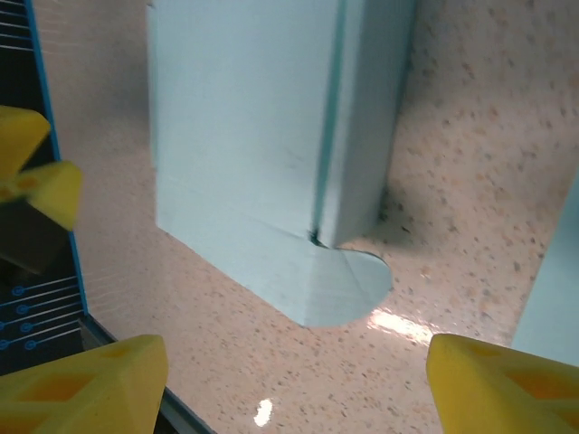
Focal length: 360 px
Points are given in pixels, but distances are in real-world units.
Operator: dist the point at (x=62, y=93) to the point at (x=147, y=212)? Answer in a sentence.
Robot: The estimated distance from the point at (x=147, y=212) to the point at (x=62, y=93) is 0.303 m.
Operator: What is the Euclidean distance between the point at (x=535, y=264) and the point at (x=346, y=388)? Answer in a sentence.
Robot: The real-world distance between the point at (x=535, y=264) and the point at (x=346, y=388) is approximately 0.126 m.
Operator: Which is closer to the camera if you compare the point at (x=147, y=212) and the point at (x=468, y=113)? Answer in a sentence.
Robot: Looking at the point at (x=147, y=212) and the point at (x=468, y=113), the camera sits closer to the point at (x=468, y=113).
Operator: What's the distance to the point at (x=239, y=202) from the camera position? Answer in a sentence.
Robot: The point at (x=239, y=202) appears at a camera distance of 0.170 m.
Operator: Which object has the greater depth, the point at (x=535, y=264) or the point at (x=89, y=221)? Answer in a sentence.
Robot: As for the point at (x=535, y=264) and the point at (x=89, y=221), the farther away is the point at (x=89, y=221).
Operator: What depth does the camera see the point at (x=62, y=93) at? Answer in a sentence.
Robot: In this image, the depth of the point at (x=62, y=93) is roughly 0.518 m.
